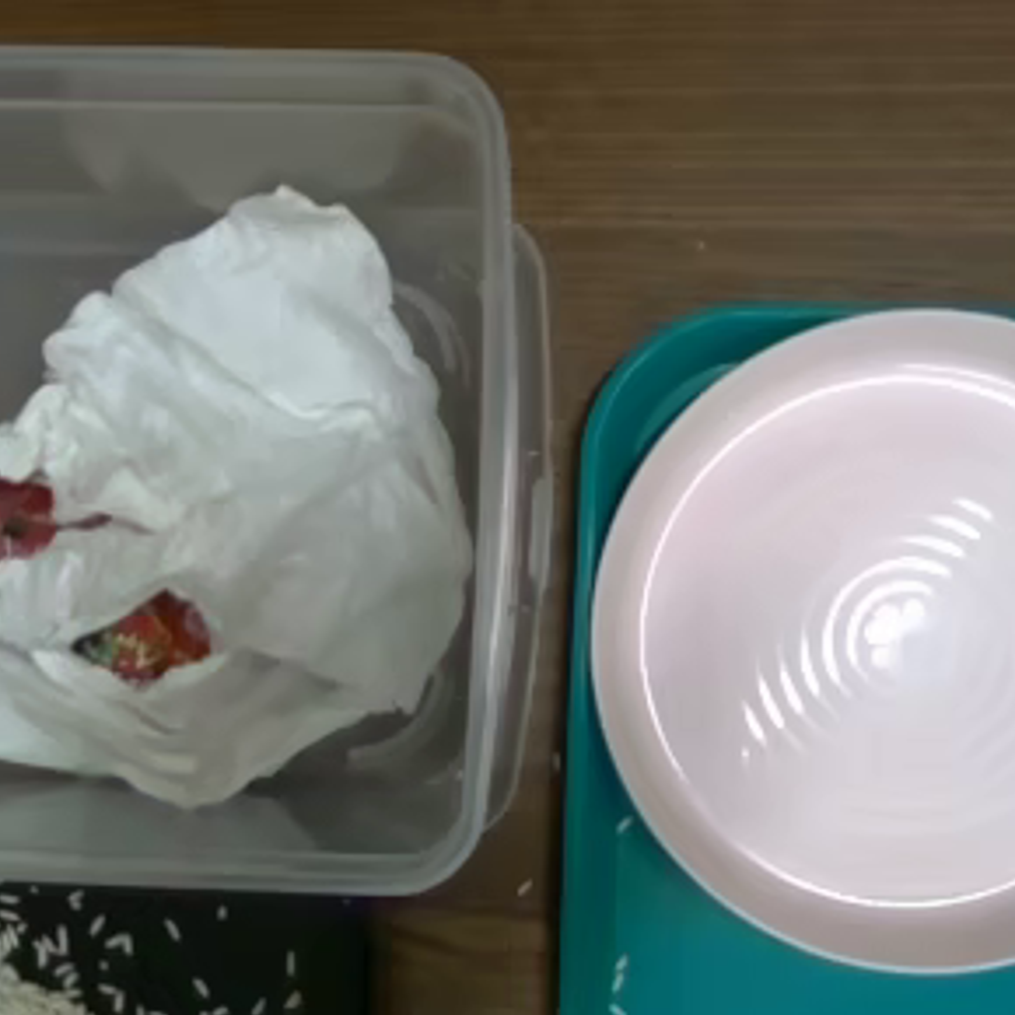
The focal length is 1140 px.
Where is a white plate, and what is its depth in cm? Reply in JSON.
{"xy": [929, 617], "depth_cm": 33.2}
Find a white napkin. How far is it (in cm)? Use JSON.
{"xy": [229, 425], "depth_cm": 32.4}
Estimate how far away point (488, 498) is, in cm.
24.8
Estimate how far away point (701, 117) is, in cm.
34.5
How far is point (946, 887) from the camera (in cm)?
33.0
